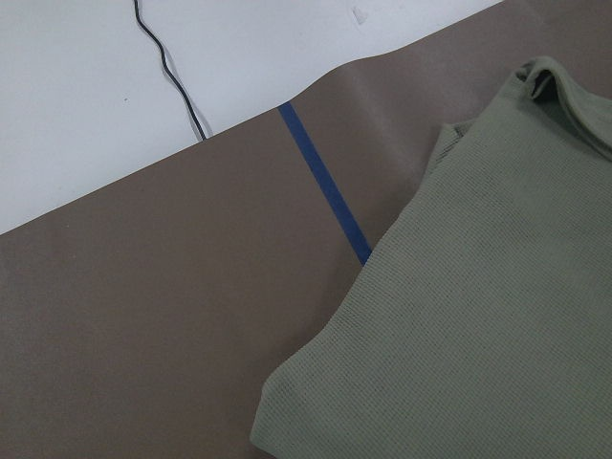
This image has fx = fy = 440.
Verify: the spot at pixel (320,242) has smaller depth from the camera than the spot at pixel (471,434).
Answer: Nope.
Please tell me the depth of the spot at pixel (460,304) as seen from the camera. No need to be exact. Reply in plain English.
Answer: Depth: 0.27 metres.
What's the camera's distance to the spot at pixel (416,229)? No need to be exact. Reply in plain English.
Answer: Roughly 0.29 metres.
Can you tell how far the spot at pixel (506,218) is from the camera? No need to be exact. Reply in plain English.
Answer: The depth is 0.29 metres.
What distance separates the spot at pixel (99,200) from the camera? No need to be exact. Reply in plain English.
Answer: Close to 0.33 metres.
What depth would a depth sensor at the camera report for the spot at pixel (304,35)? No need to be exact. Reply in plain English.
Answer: About 0.49 metres.
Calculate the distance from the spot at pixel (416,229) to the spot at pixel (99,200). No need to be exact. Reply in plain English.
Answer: Roughly 0.23 metres in a straight line.
